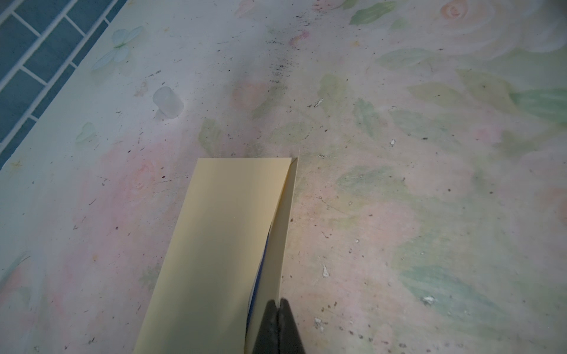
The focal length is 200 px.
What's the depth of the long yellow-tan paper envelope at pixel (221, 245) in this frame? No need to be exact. 0.17 m.
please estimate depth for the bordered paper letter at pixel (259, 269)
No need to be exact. 0.15 m.
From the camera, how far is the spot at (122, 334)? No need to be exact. 0.17 m.
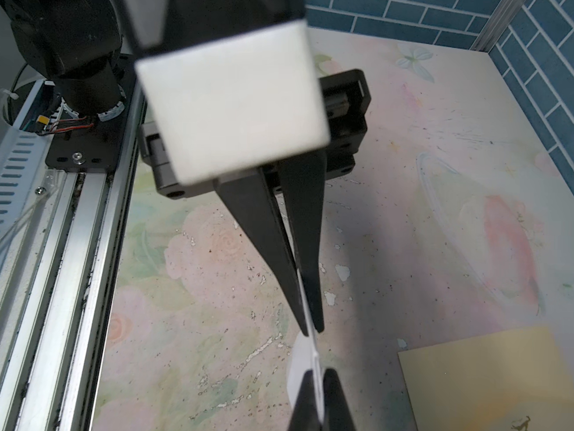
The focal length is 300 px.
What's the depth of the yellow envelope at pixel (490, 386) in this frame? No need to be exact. 0.32 m.
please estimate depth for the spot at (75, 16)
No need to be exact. 0.31 m.
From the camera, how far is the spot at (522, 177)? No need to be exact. 0.48 m.
